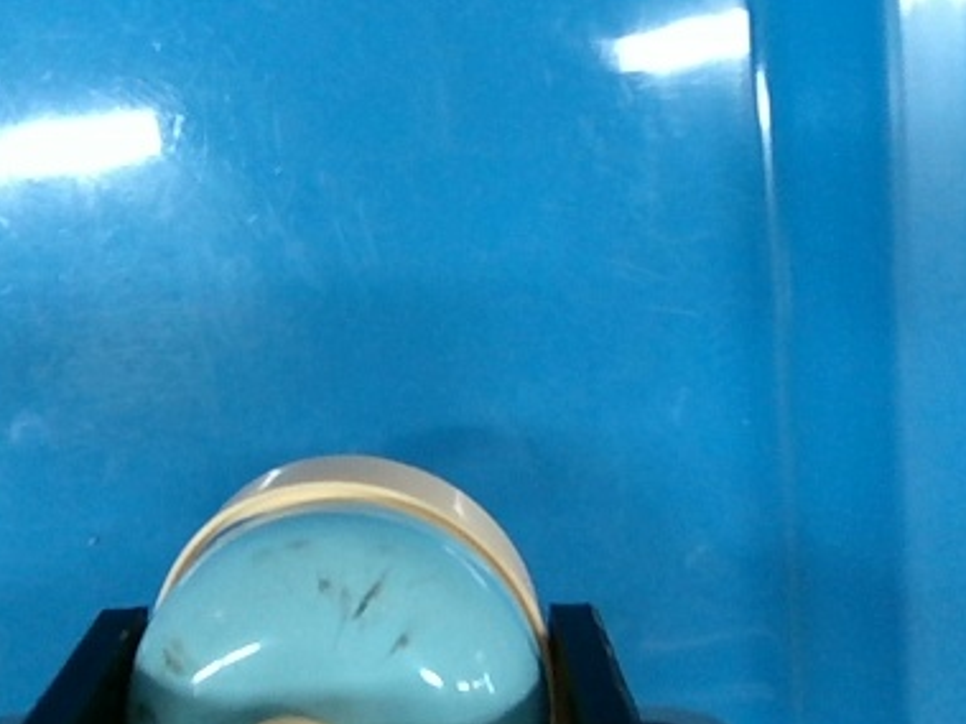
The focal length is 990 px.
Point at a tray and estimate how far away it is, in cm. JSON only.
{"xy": [862, 182], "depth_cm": 14.9}
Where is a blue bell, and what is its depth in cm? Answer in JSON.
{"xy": [345, 707], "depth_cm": 11.6}
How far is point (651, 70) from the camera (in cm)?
17.2
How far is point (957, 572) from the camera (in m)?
0.147
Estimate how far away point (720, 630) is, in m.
0.180
